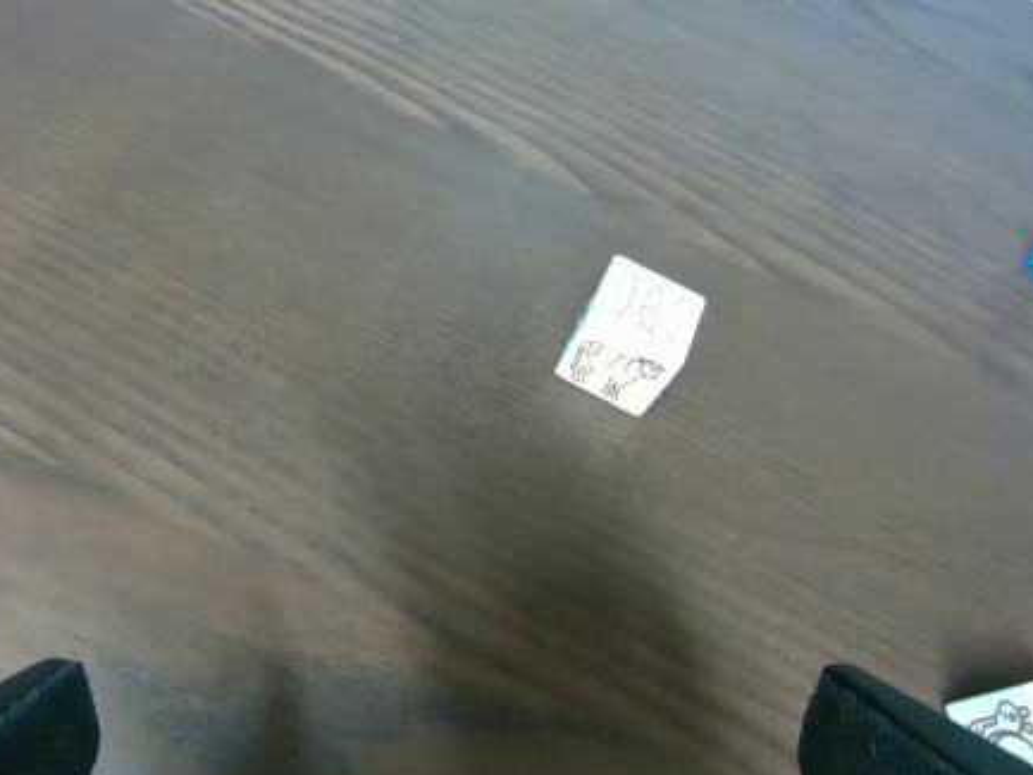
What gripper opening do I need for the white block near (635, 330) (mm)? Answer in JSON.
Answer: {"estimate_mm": 31}
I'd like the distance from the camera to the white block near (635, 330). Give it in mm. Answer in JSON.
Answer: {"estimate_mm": 218}
